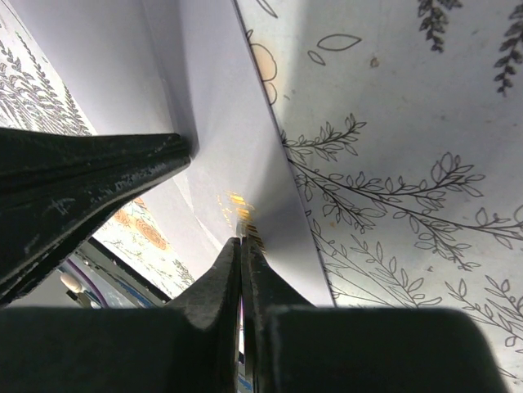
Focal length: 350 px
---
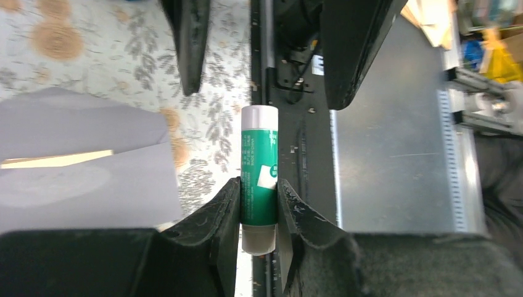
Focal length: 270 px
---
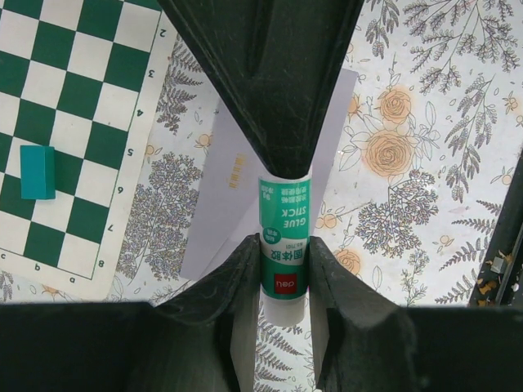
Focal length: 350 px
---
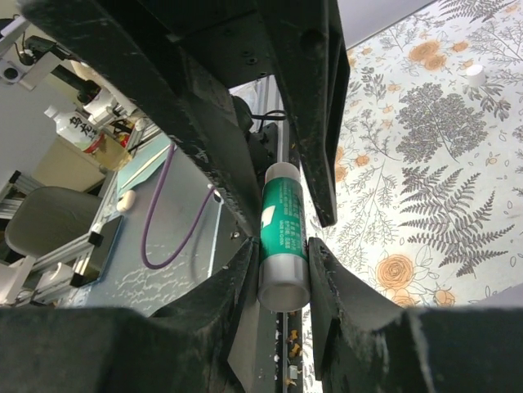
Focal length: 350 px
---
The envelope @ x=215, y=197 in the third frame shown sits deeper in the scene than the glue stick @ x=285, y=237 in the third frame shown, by 20.0 centimetres.
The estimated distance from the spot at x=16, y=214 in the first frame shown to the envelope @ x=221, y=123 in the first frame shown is 6.0 centimetres.
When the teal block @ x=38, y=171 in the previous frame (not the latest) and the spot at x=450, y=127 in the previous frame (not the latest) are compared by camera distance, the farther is the teal block @ x=38, y=171 in the previous frame (not the latest).
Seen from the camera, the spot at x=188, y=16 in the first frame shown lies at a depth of 8.9 centimetres.
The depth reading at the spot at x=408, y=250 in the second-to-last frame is 30.2 centimetres.
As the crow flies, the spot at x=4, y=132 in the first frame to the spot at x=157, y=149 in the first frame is 4.2 centimetres.
